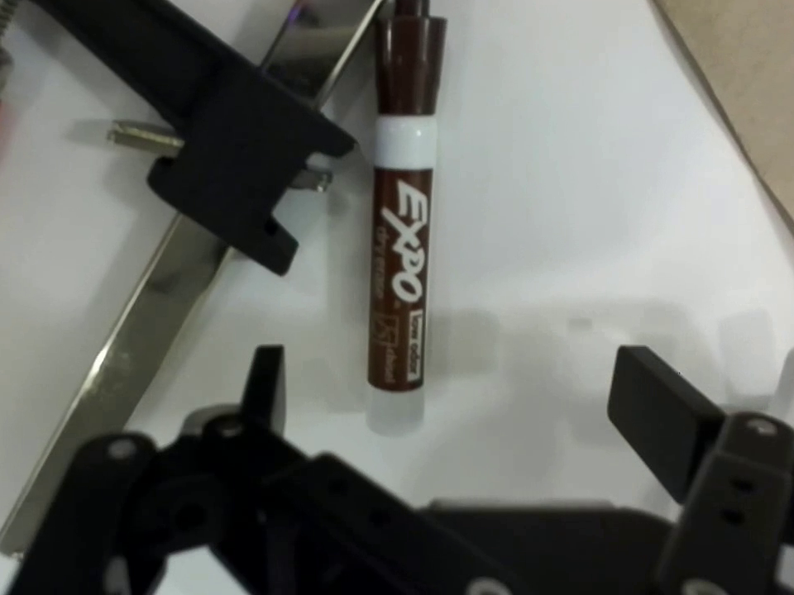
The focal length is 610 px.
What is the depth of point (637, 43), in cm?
15.7
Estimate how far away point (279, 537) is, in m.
0.10
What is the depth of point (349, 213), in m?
0.17
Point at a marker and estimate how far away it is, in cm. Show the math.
Location: (410, 31)
Edges: (373, 215), (430, 218)
Size in pixels = sqrt((430 - 373)^2 + (218 - 215)^2) = 57 px
True size ≈ 1.4 cm
Distance from the camera = focal length * true size / size in pixels = 610 * 1.4 / 57 = 15.0 cm
